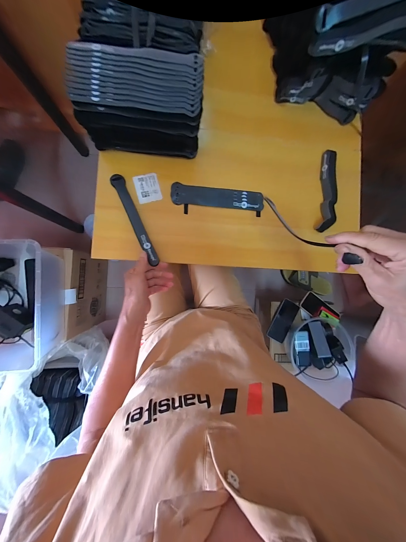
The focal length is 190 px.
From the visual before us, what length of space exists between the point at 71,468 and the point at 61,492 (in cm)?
2.1

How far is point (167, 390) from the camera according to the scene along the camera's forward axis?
234 mm

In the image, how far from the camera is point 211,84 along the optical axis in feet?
1.839

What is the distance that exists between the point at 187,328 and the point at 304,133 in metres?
0.589

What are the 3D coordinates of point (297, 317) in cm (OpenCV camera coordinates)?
(37.8, 18.6, 78.0)

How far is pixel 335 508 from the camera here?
0.456 ft

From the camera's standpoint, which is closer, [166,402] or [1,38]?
[166,402]

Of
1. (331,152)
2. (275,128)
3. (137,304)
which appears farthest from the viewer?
(275,128)

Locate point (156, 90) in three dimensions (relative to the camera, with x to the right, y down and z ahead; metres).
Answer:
(-0.073, -0.283, 0.305)

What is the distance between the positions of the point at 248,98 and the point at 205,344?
672 mm

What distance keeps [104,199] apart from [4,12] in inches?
21.81

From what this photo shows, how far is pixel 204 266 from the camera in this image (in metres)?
0.486

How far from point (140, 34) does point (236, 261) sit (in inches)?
17.54

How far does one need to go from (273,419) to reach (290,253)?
334 mm

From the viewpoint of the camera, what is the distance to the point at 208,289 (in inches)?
19.83

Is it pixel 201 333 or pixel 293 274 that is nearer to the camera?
pixel 201 333

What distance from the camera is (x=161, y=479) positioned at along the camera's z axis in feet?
0.508

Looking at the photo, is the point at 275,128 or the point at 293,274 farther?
the point at 293,274

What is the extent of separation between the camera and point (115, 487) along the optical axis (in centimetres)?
16.3

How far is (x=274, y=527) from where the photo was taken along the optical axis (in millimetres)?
115

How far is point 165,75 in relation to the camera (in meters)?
0.303

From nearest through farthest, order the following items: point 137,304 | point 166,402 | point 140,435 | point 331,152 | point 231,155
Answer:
1. point 140,435
2. point 166,402
3. point 137,304
4. point 331,152
5. point 231,155

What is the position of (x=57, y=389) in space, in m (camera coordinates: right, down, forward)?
(-0.457, 0.371, 0.610)
